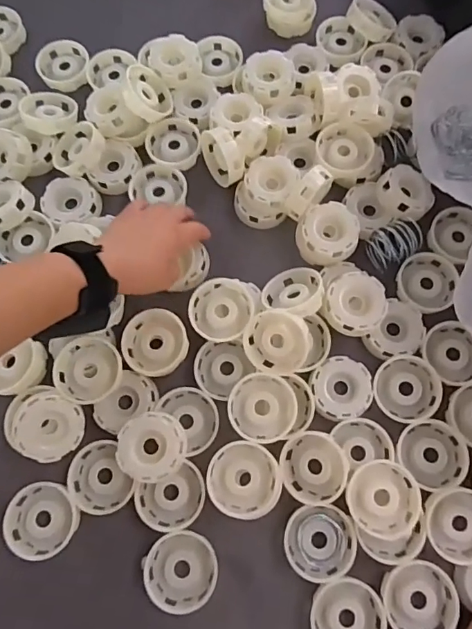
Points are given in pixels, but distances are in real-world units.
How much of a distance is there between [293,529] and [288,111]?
0.47 metres

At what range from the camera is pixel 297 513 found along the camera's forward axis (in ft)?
1.47

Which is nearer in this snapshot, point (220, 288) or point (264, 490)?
point (264, 490)

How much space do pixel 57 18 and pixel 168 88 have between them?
0.24 meters

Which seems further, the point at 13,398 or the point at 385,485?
the point at 13,398

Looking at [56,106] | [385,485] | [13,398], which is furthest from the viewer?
[56,106]

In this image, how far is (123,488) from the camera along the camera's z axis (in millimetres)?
468

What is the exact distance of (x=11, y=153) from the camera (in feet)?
1.85

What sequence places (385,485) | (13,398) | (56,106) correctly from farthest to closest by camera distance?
(56,106)
(13,398)
(385,485)

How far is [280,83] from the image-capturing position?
0.55m

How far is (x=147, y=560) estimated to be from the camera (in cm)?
44.3

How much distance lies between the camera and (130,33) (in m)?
0.66

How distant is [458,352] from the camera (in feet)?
1.59

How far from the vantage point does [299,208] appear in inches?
19.90

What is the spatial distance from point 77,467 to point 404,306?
373 mm

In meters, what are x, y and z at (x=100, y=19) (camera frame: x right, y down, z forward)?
(-0.195, -0.426, 0.666)

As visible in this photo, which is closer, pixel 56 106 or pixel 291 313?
pixel 291 313

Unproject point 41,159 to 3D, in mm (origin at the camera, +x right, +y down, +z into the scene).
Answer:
(-237, -191, 576)

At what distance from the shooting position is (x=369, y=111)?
0.53 metres

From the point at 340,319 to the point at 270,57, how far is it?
340mm

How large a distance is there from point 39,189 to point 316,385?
41.4cm

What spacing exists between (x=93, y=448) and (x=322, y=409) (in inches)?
9.20

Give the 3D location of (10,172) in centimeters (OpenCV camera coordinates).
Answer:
(-27.0, -17.0, 56.4)
